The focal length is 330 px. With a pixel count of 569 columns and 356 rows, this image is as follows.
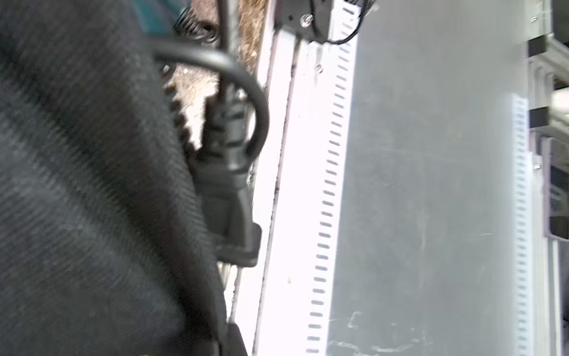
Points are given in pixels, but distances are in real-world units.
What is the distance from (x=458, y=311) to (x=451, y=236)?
3.51 inches

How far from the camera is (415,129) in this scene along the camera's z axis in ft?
1.55

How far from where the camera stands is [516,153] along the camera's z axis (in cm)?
60.5

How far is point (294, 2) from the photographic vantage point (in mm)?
366

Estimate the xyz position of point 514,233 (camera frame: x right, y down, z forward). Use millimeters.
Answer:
(335, 74, 583)

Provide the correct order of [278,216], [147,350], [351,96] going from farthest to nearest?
[351,96], [278,216], [147,350]

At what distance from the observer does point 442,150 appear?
502 mm

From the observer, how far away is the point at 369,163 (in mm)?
423

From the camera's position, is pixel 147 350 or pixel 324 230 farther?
pixel 324 230

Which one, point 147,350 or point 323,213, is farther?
point 323,213

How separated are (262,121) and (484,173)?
534 mm

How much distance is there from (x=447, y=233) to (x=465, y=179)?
84 millimetres

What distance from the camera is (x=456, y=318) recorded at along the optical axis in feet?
1.61

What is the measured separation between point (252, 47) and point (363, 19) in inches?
6.84

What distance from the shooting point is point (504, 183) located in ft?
1.90

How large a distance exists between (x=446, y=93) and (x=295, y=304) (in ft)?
1.17

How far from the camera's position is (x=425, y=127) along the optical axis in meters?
0.48

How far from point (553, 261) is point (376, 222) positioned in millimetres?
384

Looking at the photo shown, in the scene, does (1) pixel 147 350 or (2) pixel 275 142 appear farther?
(2) pixel 275 142

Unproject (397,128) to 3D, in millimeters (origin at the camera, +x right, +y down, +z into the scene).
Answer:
(137, -62, 454)

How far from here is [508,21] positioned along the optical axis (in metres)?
0.63

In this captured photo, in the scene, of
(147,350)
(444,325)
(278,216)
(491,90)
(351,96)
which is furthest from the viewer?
(491,90)

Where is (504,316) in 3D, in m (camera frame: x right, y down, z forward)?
(0.299, 0.178, 0.551)
